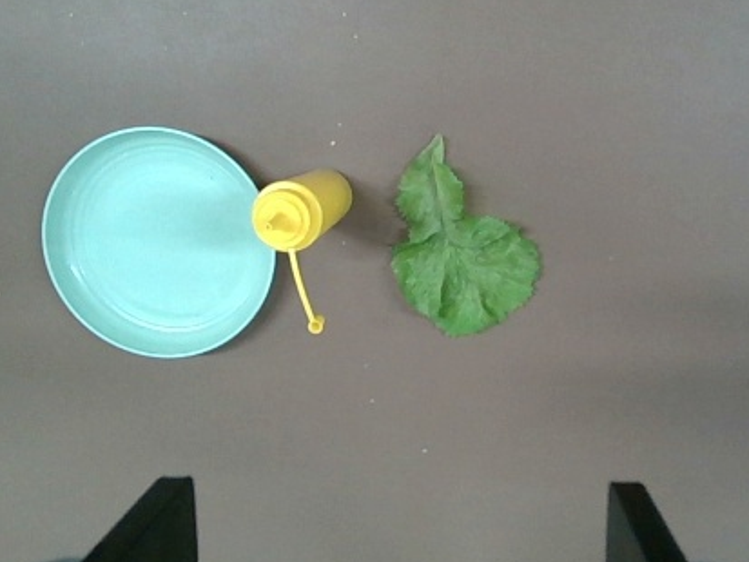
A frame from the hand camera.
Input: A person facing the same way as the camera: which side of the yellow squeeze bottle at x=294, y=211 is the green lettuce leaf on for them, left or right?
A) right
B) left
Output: A
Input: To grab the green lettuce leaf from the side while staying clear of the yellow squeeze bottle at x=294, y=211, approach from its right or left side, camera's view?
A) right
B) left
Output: A
